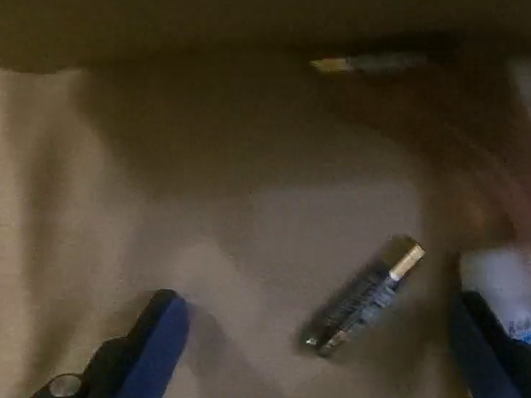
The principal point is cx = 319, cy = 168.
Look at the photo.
Q1. how far is the battery from the camera along each axis (x right, y down, z forward)? give three numbers in cm.
A1. 1.4, 3.5, 12.2

Q2. Find the small white bottle in the camera frame (x right, y down, z forward) and report its coordinates in cm.
A2. 5.5, 3.4, 11.2

